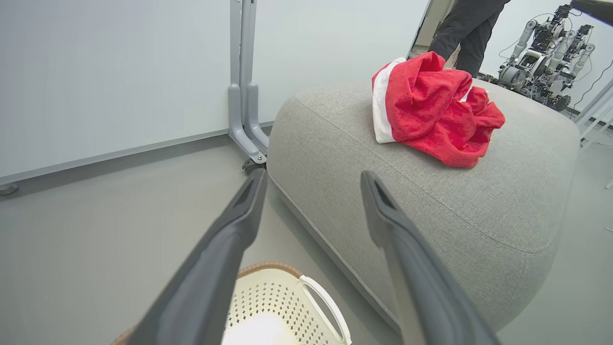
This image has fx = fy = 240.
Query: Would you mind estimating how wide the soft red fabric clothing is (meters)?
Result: My estimate is 0.178 m.
